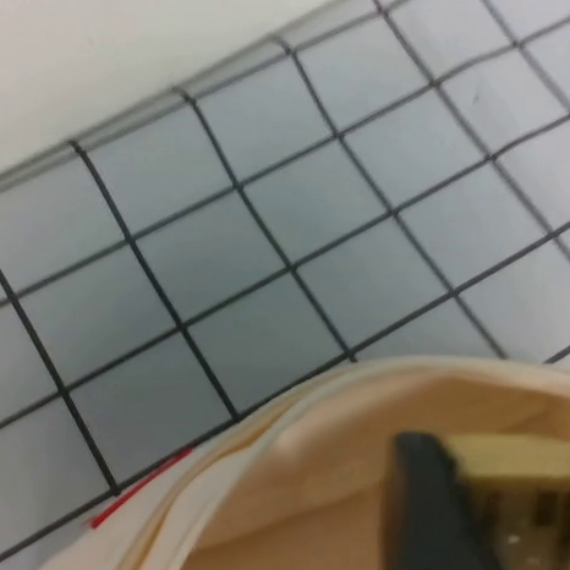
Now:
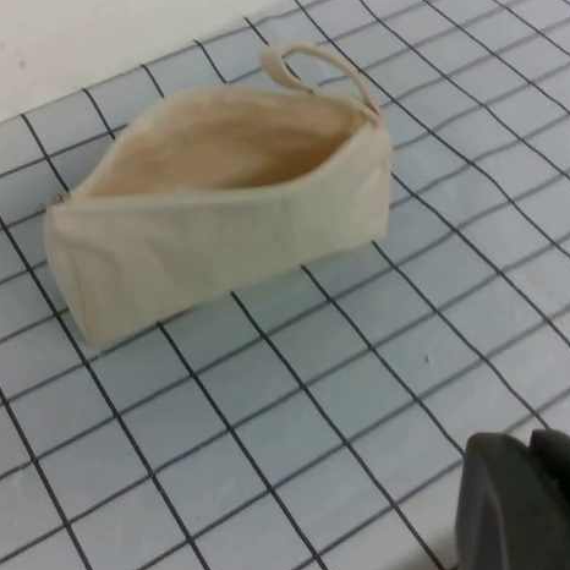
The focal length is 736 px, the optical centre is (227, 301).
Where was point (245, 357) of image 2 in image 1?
out of view
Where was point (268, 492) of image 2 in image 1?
out of view
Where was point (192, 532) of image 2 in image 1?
out of view
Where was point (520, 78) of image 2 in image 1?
out of view
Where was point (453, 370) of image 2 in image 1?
out of view
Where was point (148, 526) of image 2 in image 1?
out of view
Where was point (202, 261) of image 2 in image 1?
out of view
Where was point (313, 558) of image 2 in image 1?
out of view
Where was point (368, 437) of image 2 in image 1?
out of view
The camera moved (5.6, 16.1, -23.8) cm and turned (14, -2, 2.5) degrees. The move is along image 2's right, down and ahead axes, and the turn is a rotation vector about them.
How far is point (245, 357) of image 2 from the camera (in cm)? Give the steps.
In image 1: out of view, so can't triangulate
Depth ~ 43.4 cm
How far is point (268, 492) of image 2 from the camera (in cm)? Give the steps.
In image 1: out of view, so can't triangulate
Depth ~ 38.9 cm
